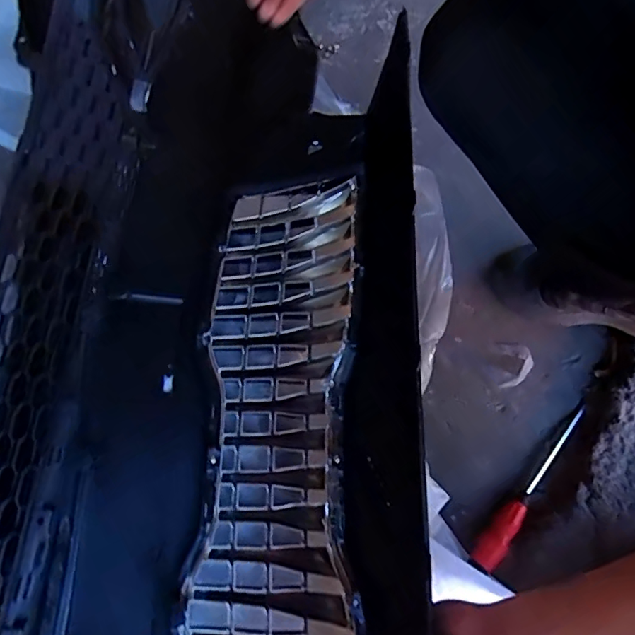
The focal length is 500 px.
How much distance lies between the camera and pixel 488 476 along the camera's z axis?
62.4 centimetres

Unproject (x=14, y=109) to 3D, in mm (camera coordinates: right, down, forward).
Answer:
(-444, -305, 739)

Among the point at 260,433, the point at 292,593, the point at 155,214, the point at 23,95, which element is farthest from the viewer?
the point at 23,95

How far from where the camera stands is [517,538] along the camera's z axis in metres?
0.579

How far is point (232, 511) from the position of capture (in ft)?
1.826

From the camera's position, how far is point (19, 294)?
0.560m

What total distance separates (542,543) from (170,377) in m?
0.477

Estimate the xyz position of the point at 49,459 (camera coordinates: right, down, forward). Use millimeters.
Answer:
(-287, 152, 538)

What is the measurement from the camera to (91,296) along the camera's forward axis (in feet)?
1.954

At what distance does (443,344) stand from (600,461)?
229 millimetres

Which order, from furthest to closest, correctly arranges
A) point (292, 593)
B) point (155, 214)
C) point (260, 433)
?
point (155, 214) → point (260, 433) → point (292, 593)

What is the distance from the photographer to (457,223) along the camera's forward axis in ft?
2.299

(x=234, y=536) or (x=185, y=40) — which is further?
(x=185, y=40)

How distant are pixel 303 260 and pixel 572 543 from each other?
455mm

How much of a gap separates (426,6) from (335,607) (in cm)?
89.7

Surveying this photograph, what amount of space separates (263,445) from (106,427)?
0.181m

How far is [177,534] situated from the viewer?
621 mm

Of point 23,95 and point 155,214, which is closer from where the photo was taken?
point 155,214

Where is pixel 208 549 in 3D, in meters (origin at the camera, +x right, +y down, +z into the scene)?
(-0.118, 0.253, 0.548)

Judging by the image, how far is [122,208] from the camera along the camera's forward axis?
0.633m

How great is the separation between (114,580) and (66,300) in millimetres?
339

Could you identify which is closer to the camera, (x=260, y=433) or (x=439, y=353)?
(x=260, y=433)

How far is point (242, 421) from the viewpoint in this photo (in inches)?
23.23
